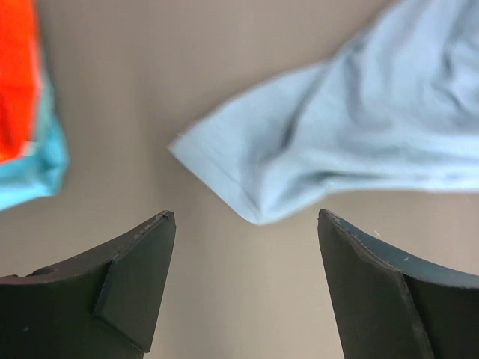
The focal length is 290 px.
Query: Measuring sideways from the orange t-shirt at (15, 75), which edge of the frame, left or right, could a ruler reach only in the longest distance?
Result: right
Query: To group a napkin with the teal t-shirt at (30, 176), which side of the photo, left or right, should it be placed on?
Result: left
